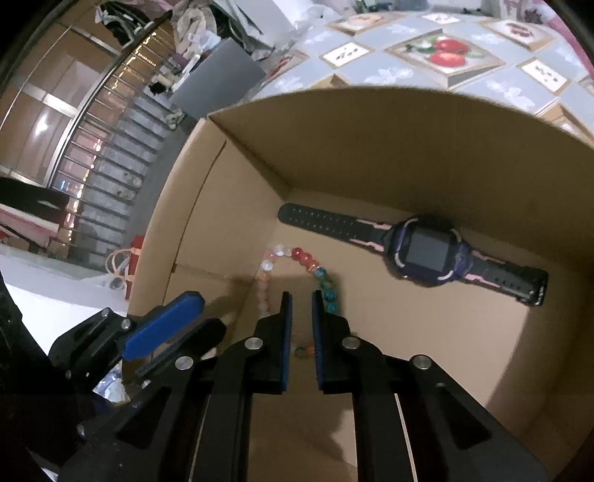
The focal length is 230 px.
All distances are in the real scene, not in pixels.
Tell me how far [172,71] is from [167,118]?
87.1cm

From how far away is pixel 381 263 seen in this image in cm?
16.1

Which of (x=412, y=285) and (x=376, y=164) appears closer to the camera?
(x=376, y=164)

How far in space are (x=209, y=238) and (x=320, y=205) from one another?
0.097m

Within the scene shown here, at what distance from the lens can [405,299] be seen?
146mm

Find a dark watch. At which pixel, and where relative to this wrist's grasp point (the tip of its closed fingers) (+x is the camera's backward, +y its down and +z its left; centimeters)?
(423, 252), offset (-0.5, -3.1, -7.7)

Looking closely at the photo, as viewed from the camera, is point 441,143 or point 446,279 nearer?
point 441,143

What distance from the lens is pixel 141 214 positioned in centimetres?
168.7

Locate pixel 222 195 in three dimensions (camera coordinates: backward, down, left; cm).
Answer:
(-16.4, -3.7, 6.1)

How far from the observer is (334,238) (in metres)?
0.183

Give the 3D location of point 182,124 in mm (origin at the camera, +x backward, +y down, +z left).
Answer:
(-1792, -1177, 1175)

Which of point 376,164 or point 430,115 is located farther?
point 376,164

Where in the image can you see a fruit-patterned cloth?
(446, 52)

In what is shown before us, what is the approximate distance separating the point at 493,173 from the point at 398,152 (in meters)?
0.049

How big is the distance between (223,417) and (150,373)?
0.055 m

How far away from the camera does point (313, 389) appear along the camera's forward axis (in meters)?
0.160

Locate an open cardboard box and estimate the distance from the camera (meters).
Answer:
[238,185], 0.172 meters

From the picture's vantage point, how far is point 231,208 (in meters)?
0.174

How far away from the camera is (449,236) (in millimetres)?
127

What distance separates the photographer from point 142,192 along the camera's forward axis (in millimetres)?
1843
